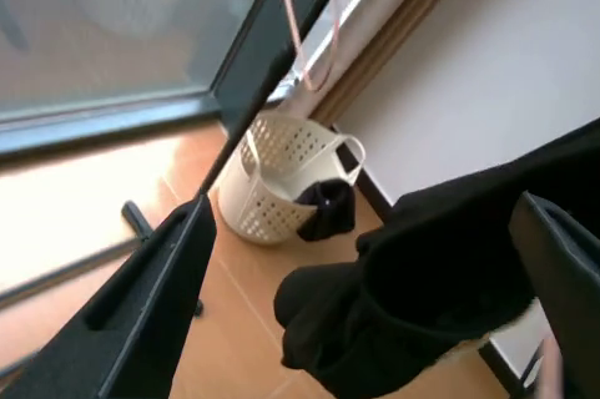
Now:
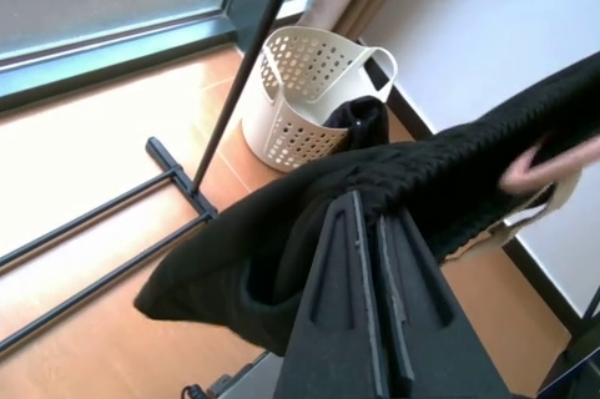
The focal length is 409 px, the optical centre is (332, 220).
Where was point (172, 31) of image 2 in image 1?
[161, 106]
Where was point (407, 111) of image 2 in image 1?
[375, 194]
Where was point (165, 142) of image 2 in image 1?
[141, 207]
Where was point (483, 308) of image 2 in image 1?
[440, 386]
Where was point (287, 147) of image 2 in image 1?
[259, 220]
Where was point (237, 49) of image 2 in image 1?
[220, 126]
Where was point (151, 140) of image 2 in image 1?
[128, 203]
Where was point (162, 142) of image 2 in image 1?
[139, 207]
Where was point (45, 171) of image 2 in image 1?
[18, 227]
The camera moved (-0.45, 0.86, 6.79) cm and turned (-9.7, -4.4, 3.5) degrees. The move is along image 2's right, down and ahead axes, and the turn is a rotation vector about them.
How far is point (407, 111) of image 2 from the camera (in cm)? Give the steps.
Match in image 1: (375, 194)
Lens distortion: small
Without the rotation = (375, 194) rotated by (9.7, 4.4, -3.5) degrees = (405, 119)
Shift in y = 119 - 111 = 8 px, too small to triangulate
Depth ≈ 179.3 cm
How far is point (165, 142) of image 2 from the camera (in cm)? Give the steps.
Match in image 1: (141, 207)
Lens distortion: small
Without the rotation = (141, 207) rotated by (9.7, 4.4, -3.5) degrees = (173, 149)
Shift in x = 173 - 165 = 8 px, too small to triangulate
Depth ≈ 121.3 cm
